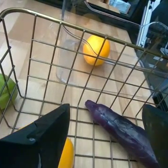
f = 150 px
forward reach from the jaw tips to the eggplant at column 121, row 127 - 0.10 meters.
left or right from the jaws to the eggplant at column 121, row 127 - Right.
